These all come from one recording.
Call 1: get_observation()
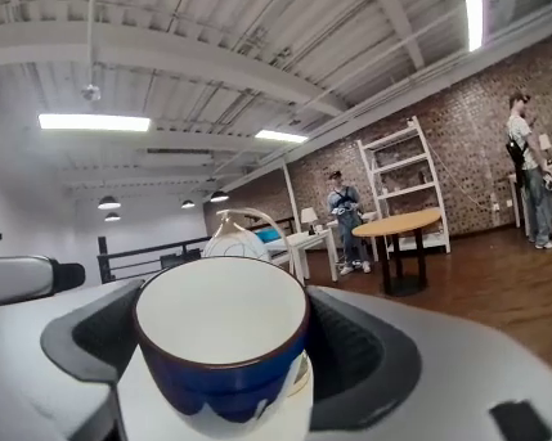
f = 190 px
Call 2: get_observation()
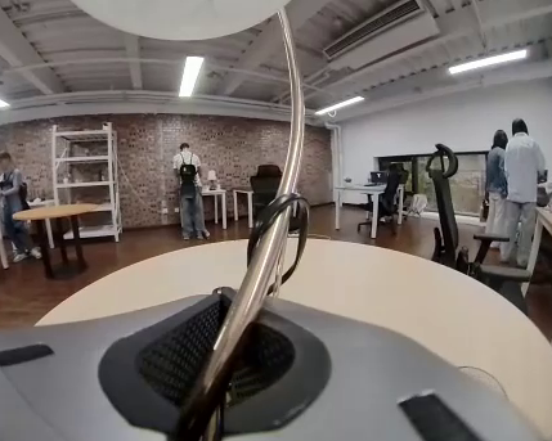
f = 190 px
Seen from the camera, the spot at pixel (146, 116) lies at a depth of 2.9 m.
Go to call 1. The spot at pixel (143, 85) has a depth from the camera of 1.6 m.
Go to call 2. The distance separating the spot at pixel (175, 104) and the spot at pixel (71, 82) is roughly 2.2 m.
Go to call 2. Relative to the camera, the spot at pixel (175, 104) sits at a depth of 3.2 m.
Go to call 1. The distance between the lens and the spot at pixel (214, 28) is 1.3 m.
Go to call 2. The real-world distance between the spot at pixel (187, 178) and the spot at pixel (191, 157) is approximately 0.4 m.
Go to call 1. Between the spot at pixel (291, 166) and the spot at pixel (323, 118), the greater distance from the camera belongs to the spot at pixel (291, 166).
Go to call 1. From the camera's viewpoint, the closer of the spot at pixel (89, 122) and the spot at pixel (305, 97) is the spot at pixel (89, 122).
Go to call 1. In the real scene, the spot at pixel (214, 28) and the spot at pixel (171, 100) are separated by 1.3 m, point to point.
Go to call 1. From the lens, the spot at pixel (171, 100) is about 2.1 m away.
